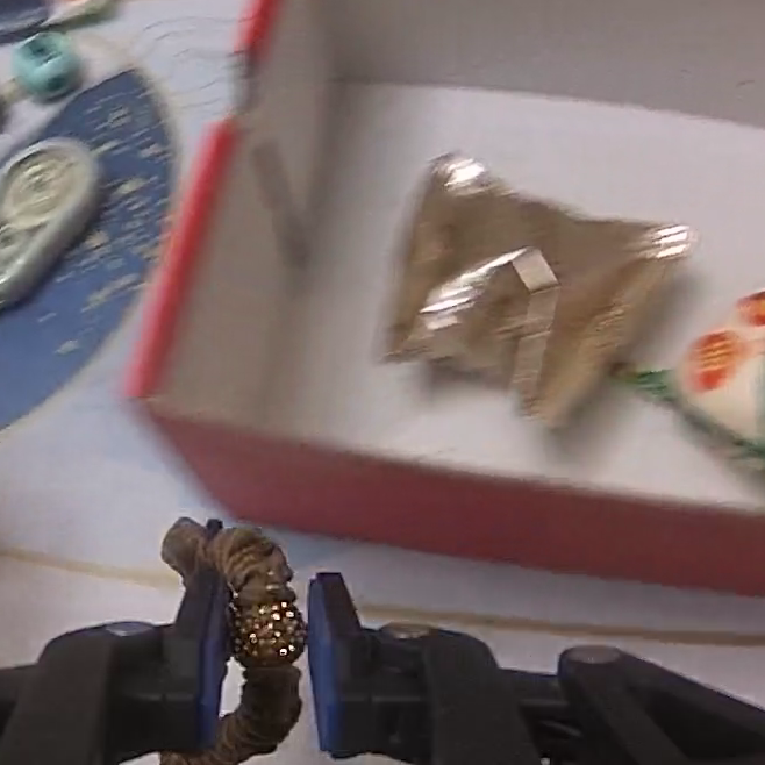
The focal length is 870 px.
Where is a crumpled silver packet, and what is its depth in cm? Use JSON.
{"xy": [523, 295], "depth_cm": 27.2}
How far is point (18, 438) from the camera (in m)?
0.334
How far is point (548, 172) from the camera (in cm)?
33.8
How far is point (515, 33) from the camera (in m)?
0.325
